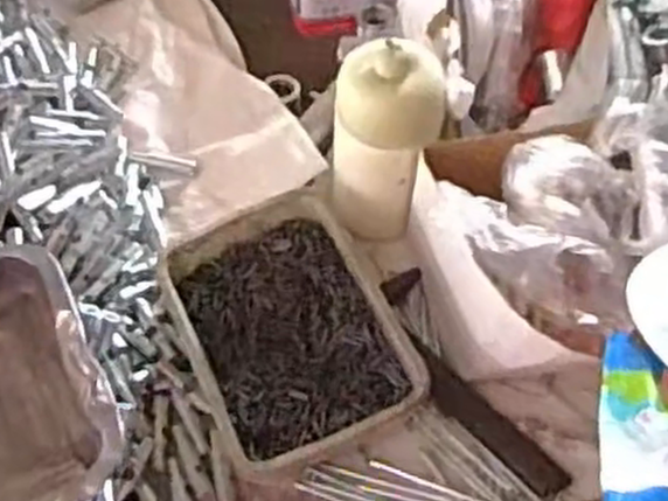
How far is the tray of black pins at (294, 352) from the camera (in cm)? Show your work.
Edges: (222, 221), (347, 450)
True span: about 16.5 cm
Apparent span = sqrt((347 - 222)^2 + (450 - 221)^2) = 261 px
Focal length: about 940 px
Depth = focal length * true span / apparent span = 940 * 16.5 / 261 = 59.4 cm
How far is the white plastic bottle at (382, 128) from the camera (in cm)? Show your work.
Edges: (393, 37), (382, 243)
True span: about 13.4 cm
Apparent span = sqrt((393 - 382)^2 + (243 - 37)^2) = 206 px
Depth = focal length * true span / apparent span = 940 * 13.4 / 206 = 61.1 cm
